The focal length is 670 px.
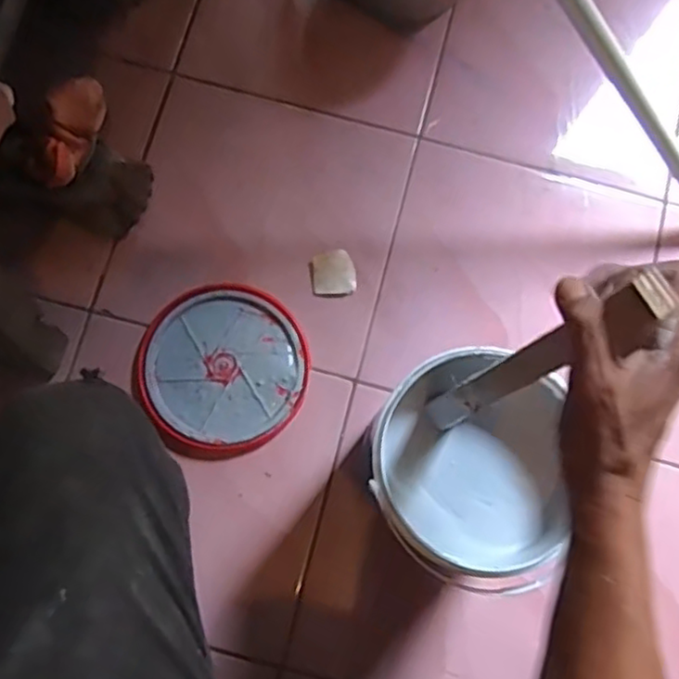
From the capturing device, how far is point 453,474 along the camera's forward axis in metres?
0.586

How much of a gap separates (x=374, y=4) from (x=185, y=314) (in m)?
0.443

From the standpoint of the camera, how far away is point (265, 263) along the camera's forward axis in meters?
0.754

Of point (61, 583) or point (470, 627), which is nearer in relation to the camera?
point (61, 583)

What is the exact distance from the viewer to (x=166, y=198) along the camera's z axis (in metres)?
0.766

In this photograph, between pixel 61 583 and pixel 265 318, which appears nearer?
pixel 61 583

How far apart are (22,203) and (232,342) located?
268 millimetres

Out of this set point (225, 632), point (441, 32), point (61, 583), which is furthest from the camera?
point (441, 32)

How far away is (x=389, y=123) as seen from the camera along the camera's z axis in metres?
0.803

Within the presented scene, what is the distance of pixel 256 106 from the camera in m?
0.794

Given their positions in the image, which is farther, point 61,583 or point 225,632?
point 225,632

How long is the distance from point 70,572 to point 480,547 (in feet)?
1.067

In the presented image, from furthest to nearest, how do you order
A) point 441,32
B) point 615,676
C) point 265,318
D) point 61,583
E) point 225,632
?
point 441,32 > point 265,318 > point 225,632 > point 61,583 > point 615,676

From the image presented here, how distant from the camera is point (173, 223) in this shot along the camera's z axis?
763 millimetres

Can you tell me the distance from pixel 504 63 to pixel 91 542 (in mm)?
690

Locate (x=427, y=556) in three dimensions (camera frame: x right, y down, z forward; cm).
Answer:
(7.1, 17.5, 53.9)

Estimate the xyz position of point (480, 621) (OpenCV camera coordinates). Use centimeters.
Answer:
(14.5, 28.8, 68.2)

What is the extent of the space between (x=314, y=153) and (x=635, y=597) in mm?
597

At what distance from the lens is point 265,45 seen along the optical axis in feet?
2.665

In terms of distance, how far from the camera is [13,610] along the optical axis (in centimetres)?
39.0

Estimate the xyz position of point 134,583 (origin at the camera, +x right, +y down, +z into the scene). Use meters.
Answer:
(-0.130, 0.155, 0.423)

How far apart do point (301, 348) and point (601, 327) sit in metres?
0.430

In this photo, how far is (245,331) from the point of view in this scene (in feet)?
2.401
